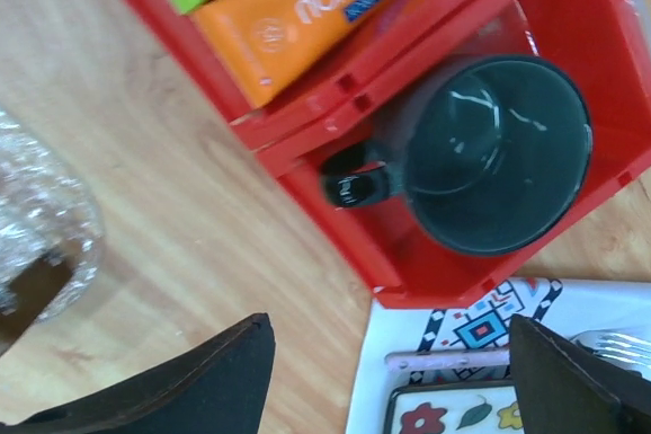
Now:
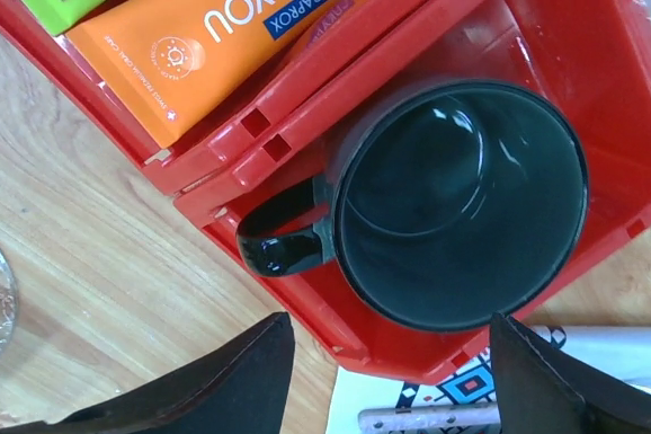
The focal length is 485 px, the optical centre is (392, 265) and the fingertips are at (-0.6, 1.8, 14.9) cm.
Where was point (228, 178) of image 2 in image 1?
[317, 129]
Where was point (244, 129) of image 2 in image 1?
[337, 88]
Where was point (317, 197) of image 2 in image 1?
[371, 153]
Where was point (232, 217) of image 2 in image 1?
[307, 166]
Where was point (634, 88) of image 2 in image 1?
[623, 69]
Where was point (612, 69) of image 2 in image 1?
[604, 55]
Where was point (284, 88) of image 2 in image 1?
[369, 56]
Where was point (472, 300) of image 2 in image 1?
[500, 233]
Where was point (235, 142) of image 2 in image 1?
[329, 98]
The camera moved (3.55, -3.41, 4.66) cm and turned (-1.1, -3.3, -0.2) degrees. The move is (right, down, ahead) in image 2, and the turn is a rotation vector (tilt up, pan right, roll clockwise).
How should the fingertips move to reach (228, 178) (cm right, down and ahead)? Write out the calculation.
Same point in image 1: (317, 129)
Lens distortion: small
With the camera's turn undone = (317, 129) rotated by (1.1, 3.3, 0.2) degrees = (346, 120)
Shift in x = 346 - 228 = 118 px
Pixels from centre = 346 - 392 = -46 px
Depth = (focal length * move right - pixels from centre * move ahead) / shift = (485 * 3.55 - (-46) * 4.66) / 118 = (1721.75 - (-214.36)) / 118 = 1936.11 / 118 = 16.4 cm
Right of the camera = (x - centre x) * depth / focal length = (228 - 392) * 16.4 / 485 = -5.5 cm
Down from the camera = (y - centre y) * depth / focal length = (178 - 265) * 16.4 / 485 = -2.9 cm
Offset = (right, down, depth) - fingertips = (-5.5, -2.9, 16.4) - (-0.6, 1.8, 14.9) = (-4.9, -4.7, 1.5) cm
If I closed now, would that point be between the fingertips? no
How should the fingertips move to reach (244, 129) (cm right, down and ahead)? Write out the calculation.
Same point in image 1: (337, 88)
Lens distortion: small
With the camera's turn undone = (337, 88) rotated by (1.1, 3.3, 0.2) degrees = (365, 78)
Shift in x = 365 - 244 = 121 px
Pixels from centre = 365 - 392 = -27 px
Depth = (focal length * move right - pixels from centre * move ahead) / shift = (485 * 3.55 - (-27) * 4.66) / 121 = (1721.75 - (-125.82)) / 121 = 1847.57 / 121 = 15.3 cm
Right of the camera = (x - centre x) * depth / focal length = (244 - 392) * 15.3 / 485 = -4.7 cm
Down from the camera = (y - centre y) * depth / focal length = (129 - 265) * 15.3 / 485 = -4.3 cm
Offset = (right, down, depth) - fingertips = (-4.7, -4.3, 15.3) - (-0.6, 1.8, 14.9) = (-4.1, -6.1, 0.4) cm
If I closed now, would that point be between the fingertips? no
